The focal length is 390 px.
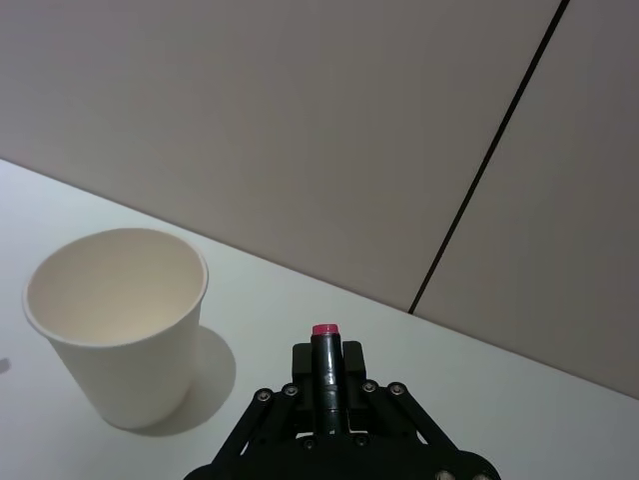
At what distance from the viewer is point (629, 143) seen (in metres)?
0.239

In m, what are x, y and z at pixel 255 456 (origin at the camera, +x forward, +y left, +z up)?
(0.106, 0.017, -0.059)

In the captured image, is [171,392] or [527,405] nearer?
[171,392]

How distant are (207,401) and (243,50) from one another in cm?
25.8

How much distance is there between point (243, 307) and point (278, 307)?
1.23 inches

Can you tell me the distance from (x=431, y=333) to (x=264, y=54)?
10.87 inches

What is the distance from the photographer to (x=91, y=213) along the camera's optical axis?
1.337 feet

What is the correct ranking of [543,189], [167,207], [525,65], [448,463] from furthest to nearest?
[167,207], [543,189], [525,65], [448,463]

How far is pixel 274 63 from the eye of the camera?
0.286 m

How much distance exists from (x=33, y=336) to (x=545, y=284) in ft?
1.311

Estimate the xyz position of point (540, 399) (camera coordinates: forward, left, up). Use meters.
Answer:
(0.329, -0.189, -0.134)

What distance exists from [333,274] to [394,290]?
6.0 cm

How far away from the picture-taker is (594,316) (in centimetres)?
31.3

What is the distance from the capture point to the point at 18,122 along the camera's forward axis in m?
0.411

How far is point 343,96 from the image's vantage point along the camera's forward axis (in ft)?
0.927

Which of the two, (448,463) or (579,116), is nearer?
(448,463)

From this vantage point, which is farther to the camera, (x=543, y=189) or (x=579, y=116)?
(x=543, y=189)

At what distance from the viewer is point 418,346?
1.149 feet

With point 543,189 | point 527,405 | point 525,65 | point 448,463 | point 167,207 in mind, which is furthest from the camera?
point 167,207

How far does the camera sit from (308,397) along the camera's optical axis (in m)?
0.143

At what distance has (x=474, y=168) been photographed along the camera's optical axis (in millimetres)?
280

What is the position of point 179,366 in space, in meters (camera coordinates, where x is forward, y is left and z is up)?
(0.228, 0.080, -0.073)

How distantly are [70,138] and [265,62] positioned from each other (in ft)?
0.800
